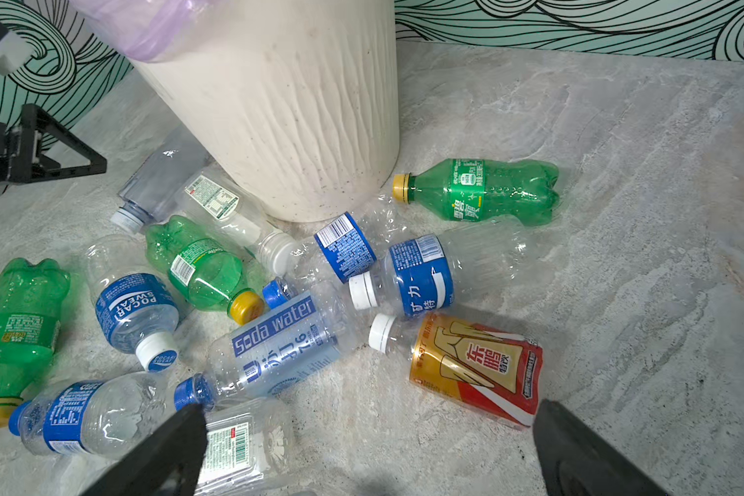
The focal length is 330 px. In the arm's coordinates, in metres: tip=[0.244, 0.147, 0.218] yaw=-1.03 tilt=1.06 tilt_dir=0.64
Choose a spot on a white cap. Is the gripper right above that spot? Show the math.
White cap: at (156, 351)
Going straight down, the gripper lands at: (410, 451)
Error right in the picture ≈ -0.224 m
Error up in the picture ≈ 0.073 m
Picture right, in the arm's axes = (cos(yaw), sin(yaw)) = (cos(-1.03), sin(-1.03)) = (0.515, -0.857)
Picture up, in the arm's axes = (-sin(yaw), cos(yaw)) = (0.857, 0.515)
Move = error right * picture right + error up * picture up = -0.224 * (0.515, -0.857) + 0.073 * (0.857, 0.515) = (-0.053, 0.230) m
Goal = tip + move = (0.244, 0.147) + (-0.053, 0.230) = (0.191, 0.377) m
Length of the move = sqrt((-0.053)^2 + 0.230^2) = 0.236 m
Lined up (within 0.02 m)? 0.236 >= 0.02, so no
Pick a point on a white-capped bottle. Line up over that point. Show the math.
White-capped bottle: at (136, 310)
Going straight down, the gripper lands at: (410, 451)
Error right in the picture ≈ -0.247 m
Error up in the picture ≈ 0.107 m
Picture right, in the arm's axes = (cos(yaw), sin(yaw)) = (cos(-1.03), sin(-1.03)) = (0.515, -0.857)
Picture up, in the arm's axes = (-sin(yaw), cos(yaw)) = (0.857, 0.515)
Move = error right * picture right + error up * picture up = -0.247 * (0.515, -0.857) + 0.107 * (0.857, 0.515) = (-0.036, 0.267) m
Goal = tip + move = (0.244, 0.147) + (-0.036, 0.267) = (0.208, 0.414) m
Length of the move = sqrt((-0.036)^2 + 0.267^2) = 0.269 m
Already lined up (within 0.02 m)? 0.269 >= 0.02, so no
